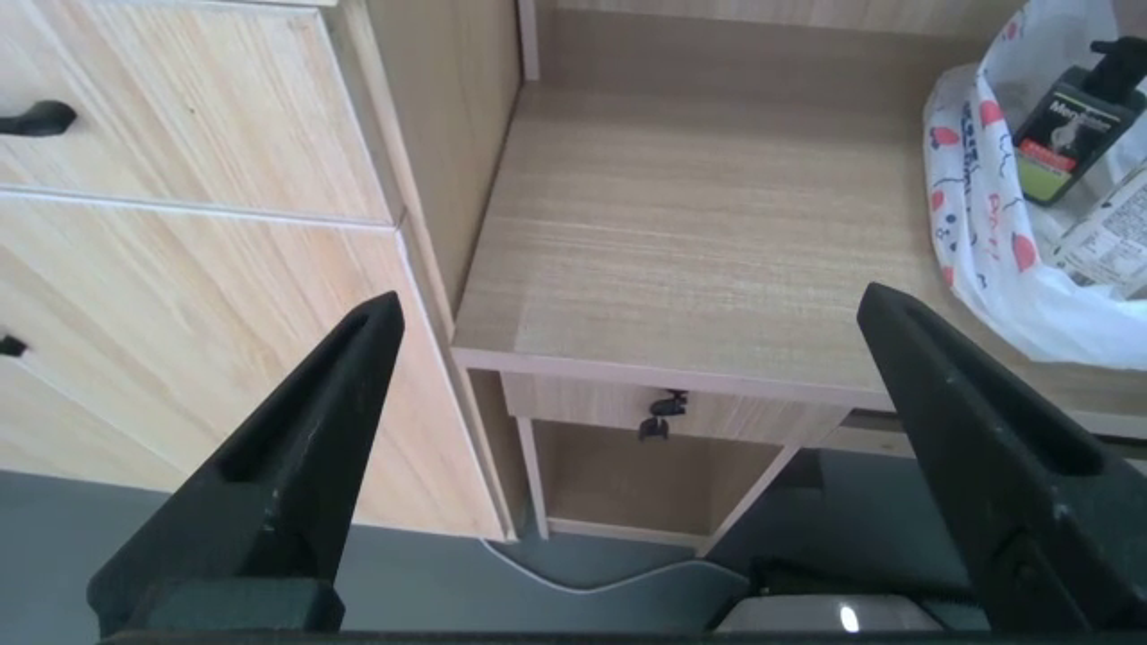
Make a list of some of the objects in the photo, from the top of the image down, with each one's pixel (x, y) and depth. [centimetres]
1. wooden drawer cabinet: [199, 103]; 27.9 cm
2. white plastic bag: [991, 244]; 41.3 cm
3. wooden drawer cabinet: [167, 328]; 47.3 cm
4. wooden drawer cabinet: [547, 398]; 50.0 cm

